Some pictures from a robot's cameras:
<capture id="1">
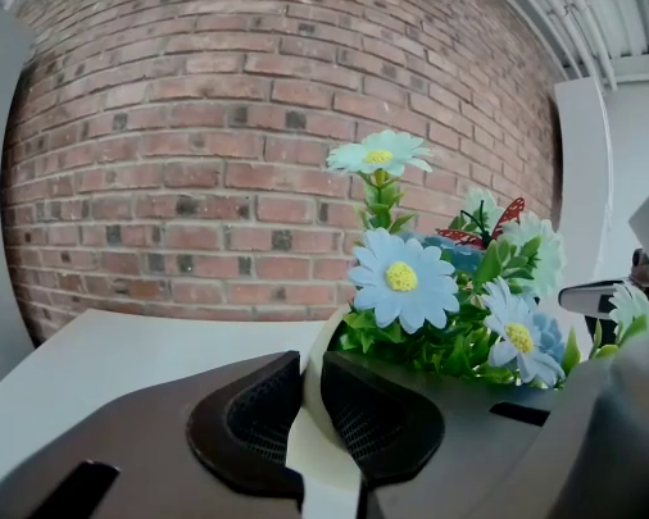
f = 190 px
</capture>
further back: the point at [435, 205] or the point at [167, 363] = The point at [435, 205].
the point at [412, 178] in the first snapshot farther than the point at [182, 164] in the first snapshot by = 14 centimetres.
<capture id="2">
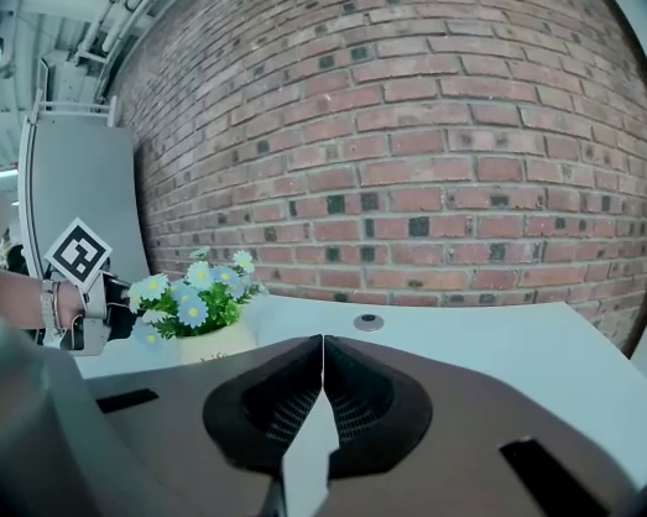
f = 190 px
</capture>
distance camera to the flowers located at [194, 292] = 21 centimetres.
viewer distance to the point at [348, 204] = 41 centimetres.
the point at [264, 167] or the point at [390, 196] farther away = The point at [264, 167].
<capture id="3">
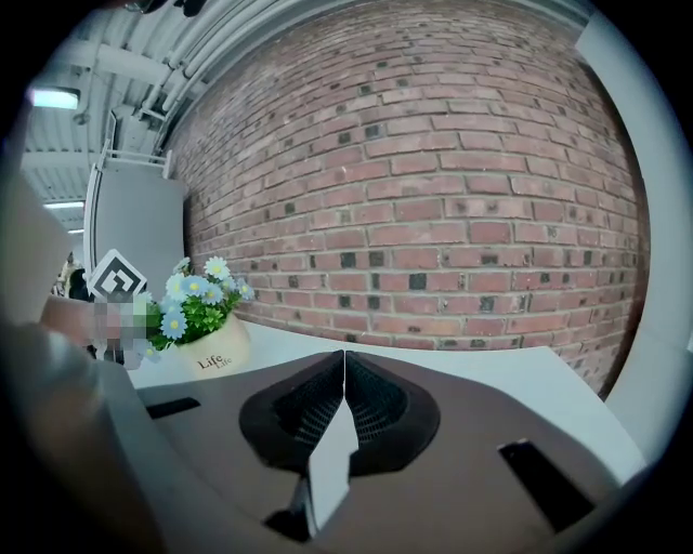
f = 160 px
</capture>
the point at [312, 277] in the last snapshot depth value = 49 centimetres.
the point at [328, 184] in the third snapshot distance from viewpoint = 43 centimetres.
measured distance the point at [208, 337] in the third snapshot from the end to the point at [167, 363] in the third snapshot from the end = 9 centimetres.
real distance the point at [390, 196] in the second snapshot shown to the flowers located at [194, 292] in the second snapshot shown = 39 centimetres.
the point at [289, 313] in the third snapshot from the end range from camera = 42 centimetres.
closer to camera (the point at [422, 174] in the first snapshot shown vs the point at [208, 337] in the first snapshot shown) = The point at [208, 337] in the first snapshot shown.
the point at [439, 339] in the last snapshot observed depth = 38 centimetres.
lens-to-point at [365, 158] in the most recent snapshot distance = 38 centimetres.
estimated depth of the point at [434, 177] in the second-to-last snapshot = 33 centimetres.
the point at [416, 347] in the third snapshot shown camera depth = 41 centimetres.
